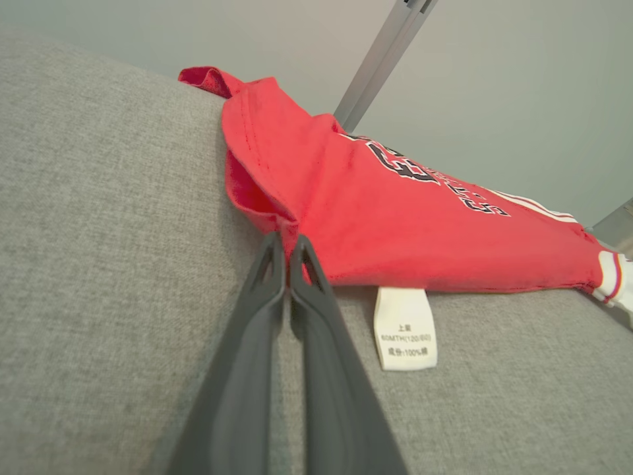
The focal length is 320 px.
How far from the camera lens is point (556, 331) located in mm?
191

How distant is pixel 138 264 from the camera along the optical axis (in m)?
0.10

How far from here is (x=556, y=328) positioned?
0.640 feet

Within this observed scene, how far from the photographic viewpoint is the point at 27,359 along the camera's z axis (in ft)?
0.22

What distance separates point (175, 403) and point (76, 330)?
0.03 meters

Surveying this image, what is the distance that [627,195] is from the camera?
97.4 cm

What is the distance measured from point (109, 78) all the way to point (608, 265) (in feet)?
1.18

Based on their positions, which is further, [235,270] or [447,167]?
[447,167]

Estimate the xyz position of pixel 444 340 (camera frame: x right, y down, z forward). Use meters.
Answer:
(0.053, 0.043, 0.142)

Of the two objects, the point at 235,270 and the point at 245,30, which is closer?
the point at 235,270

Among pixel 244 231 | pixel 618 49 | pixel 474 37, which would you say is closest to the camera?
pixel 244 231

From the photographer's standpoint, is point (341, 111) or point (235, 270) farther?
point (341, 111)

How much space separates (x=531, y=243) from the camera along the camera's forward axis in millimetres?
218

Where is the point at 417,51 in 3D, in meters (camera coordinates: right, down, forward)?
(0.169, -0.311, 0.544)

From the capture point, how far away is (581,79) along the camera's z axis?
65.5 centimetres

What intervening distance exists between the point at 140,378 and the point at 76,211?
0.198 feet

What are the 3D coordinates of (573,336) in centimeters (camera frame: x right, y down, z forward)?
(14.5, 5.6, 19.7)

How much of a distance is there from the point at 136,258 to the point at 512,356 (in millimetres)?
164

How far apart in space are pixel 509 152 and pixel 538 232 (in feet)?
2.04

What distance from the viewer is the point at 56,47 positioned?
0.516ft

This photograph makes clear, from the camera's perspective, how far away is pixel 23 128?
10.9 cm

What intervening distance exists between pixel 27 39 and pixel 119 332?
0.606 feet

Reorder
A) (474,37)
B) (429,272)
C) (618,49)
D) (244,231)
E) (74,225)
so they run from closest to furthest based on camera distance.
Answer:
(74,225)
(244,231)
(429,272)
(474,37)
(618,49)
